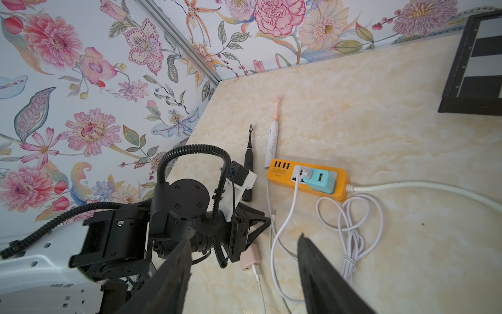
If a ripple spread out evenly in all directions from the camera, which object would it pass first, the white electric toothbrush located at (x=272, y=141) or the teal adapter located at (x=319, y=179)?
The teal adapter.
Suppose the image is mirrored top-to-bottom; is the orange power strip located at (x=340, y=177) then positioned lower in it than the pink adapter located at (x=250, y=258)?
Yes.
Imagine a barrier running down the right edge of the frame. Which would be nearer to it sideways, the orange power strip located at (x=340, y=177) or the pink adapter located at (x=250, y=258)?
The orange power strip.
Which side of the gripper, from the camera's view, would a correct description put the teal adapter located at (x=319, y=179) on, left or right?
Right.
Cutting a taut straight cable from the camera to each object, which object, the black toothbrush located at (x=249, y=156) or the orange power strip located at (x=340, y=177), gets the longer cable?
The black toothbrush.
To crop the teal adapter located at (x=319, y=179) out of the photo while keeping the pink adapter located at (x=250, y=258), which edge should you trim from: bottom or top?
Top.
